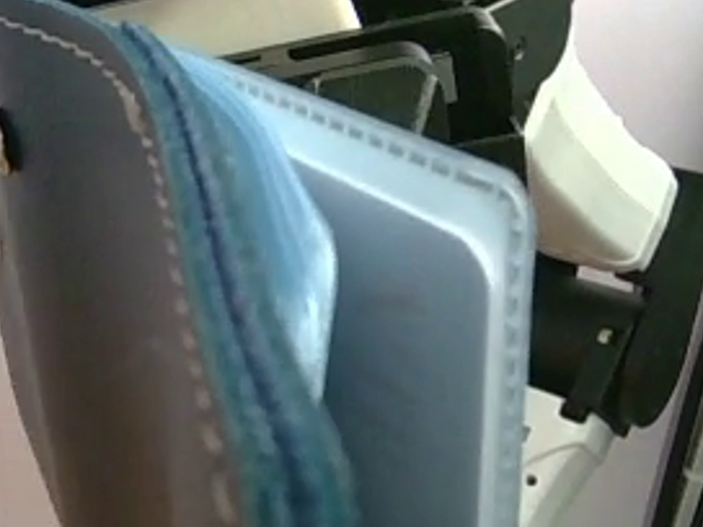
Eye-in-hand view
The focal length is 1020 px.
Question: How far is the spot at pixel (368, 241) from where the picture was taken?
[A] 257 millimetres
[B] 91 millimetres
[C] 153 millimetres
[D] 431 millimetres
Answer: B

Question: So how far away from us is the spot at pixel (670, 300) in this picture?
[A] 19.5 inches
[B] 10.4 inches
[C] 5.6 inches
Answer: A

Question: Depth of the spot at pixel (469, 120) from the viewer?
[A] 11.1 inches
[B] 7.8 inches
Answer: B

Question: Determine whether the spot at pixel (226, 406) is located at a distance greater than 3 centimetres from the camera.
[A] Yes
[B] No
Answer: A

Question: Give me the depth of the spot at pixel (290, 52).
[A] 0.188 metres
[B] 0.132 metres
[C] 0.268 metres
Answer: A

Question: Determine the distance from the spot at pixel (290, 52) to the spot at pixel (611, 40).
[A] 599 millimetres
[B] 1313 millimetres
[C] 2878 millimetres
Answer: A

